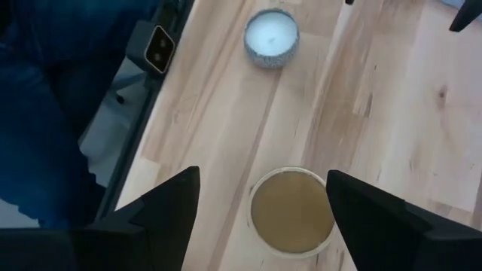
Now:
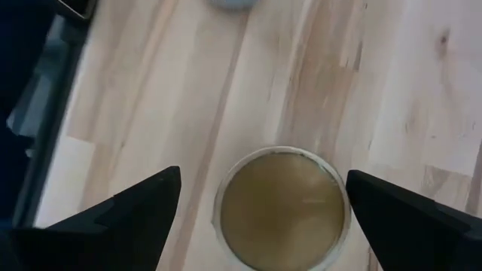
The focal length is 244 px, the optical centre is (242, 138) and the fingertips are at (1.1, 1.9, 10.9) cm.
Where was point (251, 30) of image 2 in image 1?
[282, 85]
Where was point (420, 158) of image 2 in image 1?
[424, 192]
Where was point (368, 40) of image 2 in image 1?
[377, 93]
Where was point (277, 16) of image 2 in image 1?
[303, 74]
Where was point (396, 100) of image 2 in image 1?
[401, 142]
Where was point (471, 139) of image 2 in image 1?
[470, 179]
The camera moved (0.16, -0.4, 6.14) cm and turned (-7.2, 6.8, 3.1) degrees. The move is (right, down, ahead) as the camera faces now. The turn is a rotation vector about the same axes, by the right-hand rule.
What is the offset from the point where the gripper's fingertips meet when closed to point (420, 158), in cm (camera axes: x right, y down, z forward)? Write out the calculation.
Same point in image 1: (424, 192)
Lens distortion: small
With the camera's turn undone = (424, 192) rotated by (7.2, -6.8, -3.1) degrees = (382, 149)
Parallax in x = 382 − 420 = -38 px
Pixels from centre = 382 − 242 = 140 px
Depth = (focal length × move right − pixels from centre × move ahead) ÷ parallax = (244 × 0.16 − 140 × 6.14) ÷ (-38) = (39.04 − 859.6) ÷ (-38) = -820.56 ÷ (-38) = 21.6 cm
Right of the camera = (x − centre x) × depth ÷ focal length = (420 − 242) × 21.6 ÷ 244 = 15.8 cm
Down from the camera = (y − centre y) × depth ÷ focal length = (158 − 138) × 21.6 ÷ 244 = 1.8 cm
Offset = (right, down, depth) − fingertips = (15.8, 1.8, 21.6) − (1.1, 1.9, 10.9) = (14.7, -0.1, 10.7) cm
Between the fingers? no
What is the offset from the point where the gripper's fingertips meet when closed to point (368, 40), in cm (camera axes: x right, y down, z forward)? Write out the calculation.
Same point in image 1: (377, 93)
Lens distortion: small
With the camera's turn undone = (377, 93) rotated by (7.2, -6.8, -3.1) degrees = (342, 57)
Parallax in x = 342 − 368 = -26 px
Pixels from centre = 342 − 242 = 100 px
Depth = (focal length × move right − pixels from centre × move ahead) ÷ parallax = (244 × 0.16 − 100 × 6.14) ÷ (-26) = (39.04 − 614) ÷ (-26) = -574.96 ÷ (-26) = 22.1 cm
Right of the camera = (x − centre x) × depth ÷ focal length = (368 − 242) × 22.1 ÷ 244 = 11.4 cm
Down from the camera = (y − centre y) × depth ÷ focal length = (40 − 138) × 22.1 ÷ 244 = -8.9 cm
Offset = (right, down, depth) − fingertips = (11.4, -8.9, 22.1) − (1.1, 1.9, 10.9) = (10.3, -10.8, 11.2) cm
Between the fingers? no
